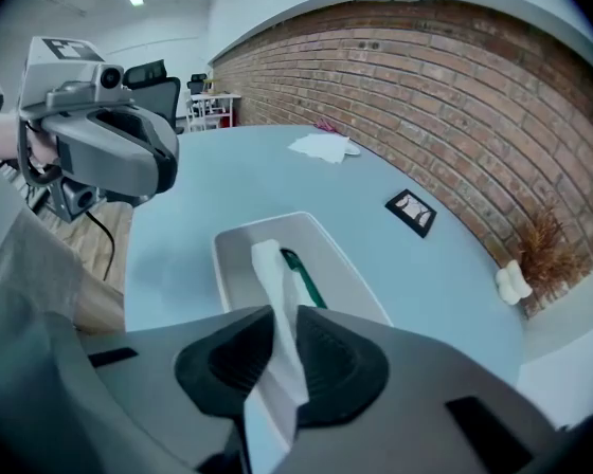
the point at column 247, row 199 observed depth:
290 millimetres
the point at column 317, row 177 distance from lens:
378 millimetres
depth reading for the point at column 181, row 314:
154 millimetres
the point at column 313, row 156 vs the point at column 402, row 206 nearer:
the point at column 402, row 206
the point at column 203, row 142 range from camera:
440 millimetres
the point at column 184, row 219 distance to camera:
236 millimetres
